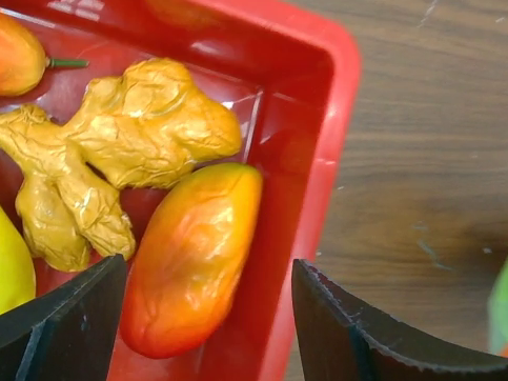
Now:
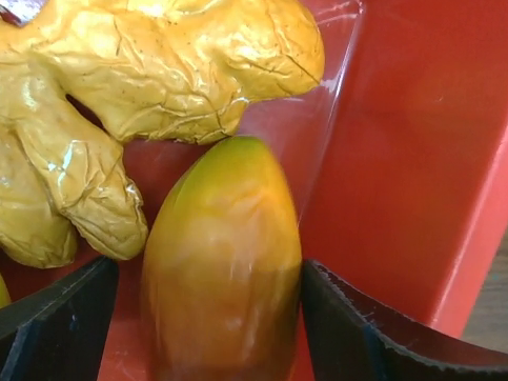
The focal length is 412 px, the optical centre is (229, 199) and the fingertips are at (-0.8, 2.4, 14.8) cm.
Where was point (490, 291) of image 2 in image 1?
[390, 290]
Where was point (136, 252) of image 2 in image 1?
[128, 256]
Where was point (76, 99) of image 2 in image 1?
[91, 164]
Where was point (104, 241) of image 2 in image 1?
[108, 250]
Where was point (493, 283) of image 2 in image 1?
[390, 284]
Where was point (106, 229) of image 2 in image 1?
[109, 242]
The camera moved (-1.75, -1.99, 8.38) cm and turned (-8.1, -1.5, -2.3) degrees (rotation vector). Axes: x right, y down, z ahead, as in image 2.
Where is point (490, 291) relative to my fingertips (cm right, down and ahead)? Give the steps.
In image 1: (390, 290)
Lens distortion: small
With the camera's turn undone = (390, 290) rotated by (8.1, 1.5, 2.3) degrees = (396, 237)
Parallax in x = 396 - 490 = -94 px
Pixels from centre = 396 - 229 = 167 px
Depth = (focal length × move right - pixels from centre × move ahead) / parallax = (412 × (-1.75) - 167 × 8.38) / (-94) = (-721 - 1399.46) / (-94) = -2120.46 / (-94) = 22.6 cm
Right of the camera ≈ 14.5 cm
Down from the camera ≈ 5.1 cm
From the fingertips = (right, down, depth) - fingertips = (14.5, 5.1, 22.6) - (-0.8, 2.4, 14.8) = (15.3, 2.7, 7.8) cm
Is that point where the fingertips would close? no
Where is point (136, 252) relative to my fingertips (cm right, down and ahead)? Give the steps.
In image 1: (128, 256)
Lens distortion: small
With the camera's turn undone = (128, 256) rotated by (8.1, 1.5, 2.3) degrees = (139, 193)
Parallax in y = 193 - 252 = -59 px
Pixels from centre = 193 - 199 = -6 px
Depth = (focal length × move down - pixels from centre × move ahead) / parallax = (412 × (-1.99) - (-6) × 8.38) / (-59) = (-819.88 - (-50.28)) / (-59) = -769.6 / (-59) = 13.0 cm
Right of the camera = (x - centre x) × depth / focal length = (136 - 229) × 13.0 / 412 = -2.9 cm
Down from the camera = (y - centre y) × depth / focal length = (252 - 199) × 13.0 / 412 = 1.7 cm
From the fingertips = (right, down, depth) - fingertips = (-2.9, 1.7, 13.0) - (-0.8, 2.4, 14.8) = (-2.1, -0.7, -1.8) cm
Is that point where the fingertips would close? maybe
